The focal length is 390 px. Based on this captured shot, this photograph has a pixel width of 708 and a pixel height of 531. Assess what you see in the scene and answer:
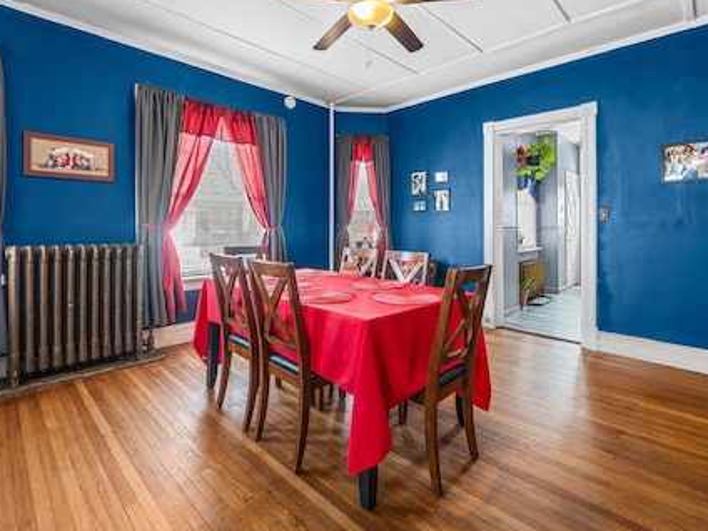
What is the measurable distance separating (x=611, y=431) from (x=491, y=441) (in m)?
0.72

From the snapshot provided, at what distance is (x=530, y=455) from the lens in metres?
2.09

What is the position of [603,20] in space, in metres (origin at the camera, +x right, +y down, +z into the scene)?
(1.97, -1.95, 2.94)

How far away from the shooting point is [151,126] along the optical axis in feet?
10.9

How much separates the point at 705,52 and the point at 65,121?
16.7 ft

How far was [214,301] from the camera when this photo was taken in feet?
8.79

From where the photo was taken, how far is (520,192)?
6.07 meters

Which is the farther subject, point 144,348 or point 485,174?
point 485,174

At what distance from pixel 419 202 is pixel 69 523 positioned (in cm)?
433

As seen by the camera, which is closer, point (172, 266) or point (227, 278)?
point (227, 278)

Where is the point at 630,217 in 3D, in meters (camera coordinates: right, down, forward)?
(2.43, -0.45, 3.43)

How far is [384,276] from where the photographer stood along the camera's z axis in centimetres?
358

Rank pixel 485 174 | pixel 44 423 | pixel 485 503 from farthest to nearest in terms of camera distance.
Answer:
1. pixel 485 174
2. pixel 44 423
3. pixel 485 503

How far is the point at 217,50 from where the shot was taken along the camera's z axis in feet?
11.3

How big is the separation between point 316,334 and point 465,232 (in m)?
3.18

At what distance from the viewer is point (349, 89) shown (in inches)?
177

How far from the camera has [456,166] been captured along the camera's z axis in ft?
15.0

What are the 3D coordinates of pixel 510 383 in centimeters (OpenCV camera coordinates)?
(116, 85, 299)

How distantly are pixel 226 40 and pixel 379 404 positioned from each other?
325cm

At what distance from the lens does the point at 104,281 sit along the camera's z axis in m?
3.06

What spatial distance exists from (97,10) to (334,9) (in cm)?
181

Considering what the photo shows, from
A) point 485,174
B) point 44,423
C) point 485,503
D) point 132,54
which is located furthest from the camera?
point 485,174
